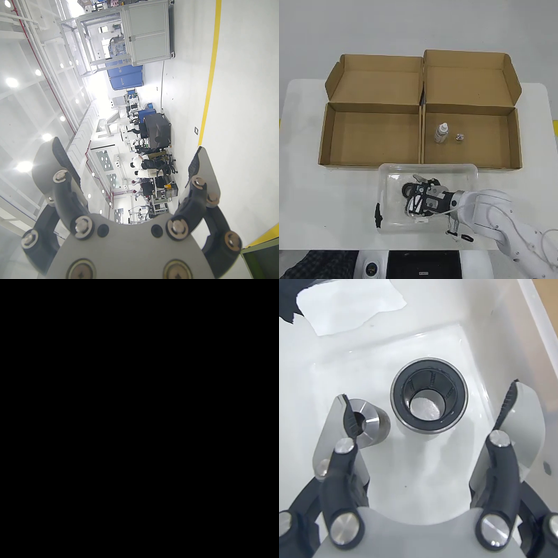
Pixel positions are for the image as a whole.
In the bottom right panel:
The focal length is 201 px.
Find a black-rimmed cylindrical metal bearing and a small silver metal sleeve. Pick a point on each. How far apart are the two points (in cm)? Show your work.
Black-rimmed cylindrical metal bearing: at (456, 392), depth: about 13.2 cm
Small silver metal sleeve: at (374, 426), depth: about 14.6 cm
Gap in the image plane: about 6.3 cm
Depth gap = 14.6 - 13.2 = 1.4 cm
Total distance = sqrt(gap in the image plane^2 + depth gap^2) = sqrt(6.3^2 + 1.4^2) = 6.5 cm
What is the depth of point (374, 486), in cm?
18.7
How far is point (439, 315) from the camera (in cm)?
19.5
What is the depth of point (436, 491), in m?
0.19
